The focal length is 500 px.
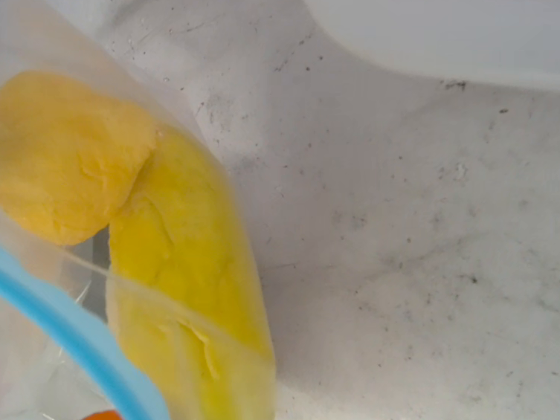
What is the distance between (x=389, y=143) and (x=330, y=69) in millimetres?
42

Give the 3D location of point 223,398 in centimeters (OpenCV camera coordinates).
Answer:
(-1.7, 5.0, 14.1)

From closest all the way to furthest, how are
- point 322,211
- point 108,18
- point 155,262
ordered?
1. point 155,262
2. point 322,211
3. point 108,18

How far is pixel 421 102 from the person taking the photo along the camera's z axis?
0.681 feet

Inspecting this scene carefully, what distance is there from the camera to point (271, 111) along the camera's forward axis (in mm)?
250

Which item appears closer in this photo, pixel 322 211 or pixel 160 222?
pixel 160 222

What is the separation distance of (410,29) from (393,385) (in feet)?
0.49

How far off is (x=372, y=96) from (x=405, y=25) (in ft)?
0.40

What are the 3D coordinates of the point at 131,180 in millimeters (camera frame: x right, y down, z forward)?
(-50, -9, 162)

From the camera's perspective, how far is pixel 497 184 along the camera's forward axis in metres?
0.19

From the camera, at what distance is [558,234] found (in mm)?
182

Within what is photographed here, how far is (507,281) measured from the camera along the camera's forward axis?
0.624 ft

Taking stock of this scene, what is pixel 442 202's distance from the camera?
203mm

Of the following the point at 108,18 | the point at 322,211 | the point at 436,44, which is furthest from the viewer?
the point at 108,18

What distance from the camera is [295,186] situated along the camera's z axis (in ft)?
0.79

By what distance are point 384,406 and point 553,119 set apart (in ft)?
0.38

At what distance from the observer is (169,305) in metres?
0.15

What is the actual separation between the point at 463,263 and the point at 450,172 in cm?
3.1

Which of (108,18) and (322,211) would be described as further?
(108,18)

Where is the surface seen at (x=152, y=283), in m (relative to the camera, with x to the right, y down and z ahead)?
(-0.040, 0.021, 0.149)

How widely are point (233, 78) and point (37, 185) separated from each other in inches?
5.27

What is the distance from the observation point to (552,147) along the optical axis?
0.602ft
